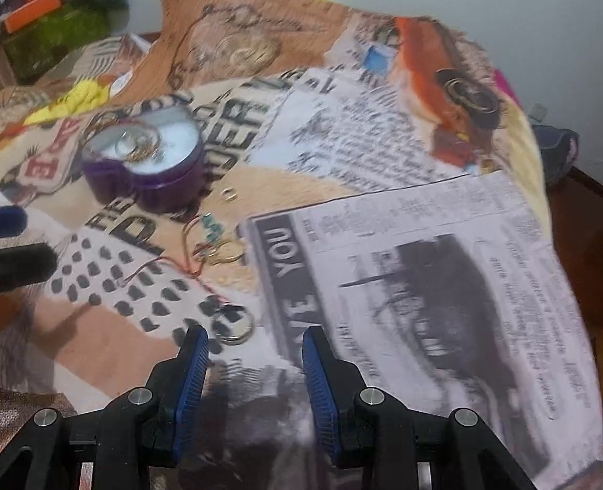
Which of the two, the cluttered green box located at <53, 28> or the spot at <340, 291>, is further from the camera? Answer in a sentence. Between the cluttered green box located at <53, 28> and the spot at <340, 291>, the greater distance from the camera belongs to the cluttered green box located at <53, 28>.
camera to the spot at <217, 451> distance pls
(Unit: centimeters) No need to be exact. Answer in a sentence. The camera sees the spot at <217, 451> at a depth of 10 centimeters.
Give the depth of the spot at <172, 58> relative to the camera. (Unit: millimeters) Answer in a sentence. Seen from the camera, the spot at <172, 58> lies at a depth of 505 millimeters.
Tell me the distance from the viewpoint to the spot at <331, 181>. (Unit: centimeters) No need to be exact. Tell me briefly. The spot at <331, 181> sits 24 centimeters from the camera.
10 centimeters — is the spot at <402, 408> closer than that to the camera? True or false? true
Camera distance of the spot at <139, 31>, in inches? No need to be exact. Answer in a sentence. Along the camera's viewing axis, the spot at <139, 31> is 51 inches out.
